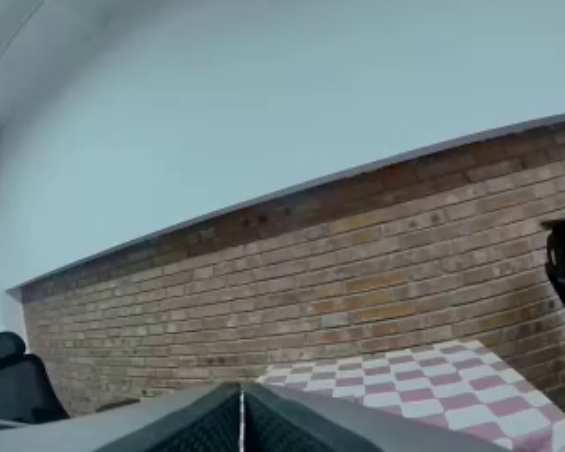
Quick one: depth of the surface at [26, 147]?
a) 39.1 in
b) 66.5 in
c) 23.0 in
b)
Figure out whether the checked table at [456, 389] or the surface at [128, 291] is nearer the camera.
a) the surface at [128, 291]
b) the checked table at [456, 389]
b)
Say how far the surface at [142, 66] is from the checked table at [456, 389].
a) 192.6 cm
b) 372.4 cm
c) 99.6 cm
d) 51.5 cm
a)
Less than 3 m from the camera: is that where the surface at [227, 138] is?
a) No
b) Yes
b)
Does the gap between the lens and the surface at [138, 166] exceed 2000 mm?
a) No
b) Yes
a)
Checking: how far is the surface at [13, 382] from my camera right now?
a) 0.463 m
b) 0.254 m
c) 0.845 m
c)
